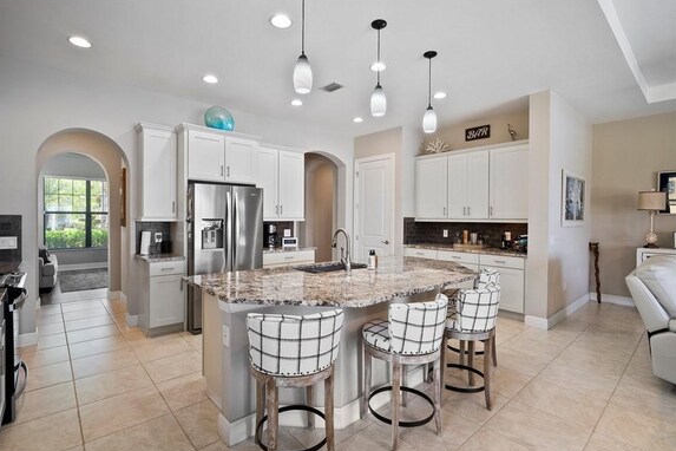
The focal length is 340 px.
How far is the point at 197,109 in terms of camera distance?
4473 mm

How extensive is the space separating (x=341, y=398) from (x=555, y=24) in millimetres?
3209

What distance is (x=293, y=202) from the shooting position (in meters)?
5.31

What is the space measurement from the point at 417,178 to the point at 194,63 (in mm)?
3798

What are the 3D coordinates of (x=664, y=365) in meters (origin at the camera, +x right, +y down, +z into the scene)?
(2.49, 1.06, 2.66)

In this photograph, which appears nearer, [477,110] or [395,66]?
[395,66]

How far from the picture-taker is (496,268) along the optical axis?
4.61 metres

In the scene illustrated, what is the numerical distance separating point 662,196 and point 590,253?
4.02ft

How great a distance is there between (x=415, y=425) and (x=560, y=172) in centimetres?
374

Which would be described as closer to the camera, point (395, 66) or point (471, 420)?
point (471, 420)

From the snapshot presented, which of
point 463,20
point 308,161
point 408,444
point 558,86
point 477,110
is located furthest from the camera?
point 308,161

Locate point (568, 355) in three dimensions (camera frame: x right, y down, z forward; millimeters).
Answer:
(2244, 1273, 3395)

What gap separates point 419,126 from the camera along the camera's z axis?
5.73m

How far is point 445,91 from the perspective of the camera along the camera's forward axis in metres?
4.15

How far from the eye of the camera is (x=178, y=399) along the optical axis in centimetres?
250

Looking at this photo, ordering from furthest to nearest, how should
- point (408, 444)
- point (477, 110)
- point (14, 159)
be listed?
point (477, 110) > point (14, 159) > point (408, 444)

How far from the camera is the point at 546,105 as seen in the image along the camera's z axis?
4.08 m

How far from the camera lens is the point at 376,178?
5973 mm

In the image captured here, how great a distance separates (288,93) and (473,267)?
3.41 m

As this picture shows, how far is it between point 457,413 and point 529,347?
168 centimetres

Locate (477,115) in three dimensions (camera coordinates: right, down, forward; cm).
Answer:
(204, -163, 507)

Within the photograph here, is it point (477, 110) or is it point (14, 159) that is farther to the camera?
point (477, 110)

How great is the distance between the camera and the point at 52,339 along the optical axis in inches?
142
